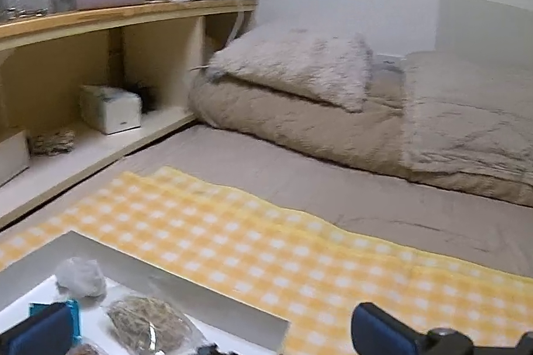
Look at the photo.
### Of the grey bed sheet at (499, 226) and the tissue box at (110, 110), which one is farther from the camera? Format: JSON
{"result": "tissue box"}

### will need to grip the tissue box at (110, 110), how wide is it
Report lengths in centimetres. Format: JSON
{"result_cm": 10.6}

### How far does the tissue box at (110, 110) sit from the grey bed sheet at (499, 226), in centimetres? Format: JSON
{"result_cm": 83.5}

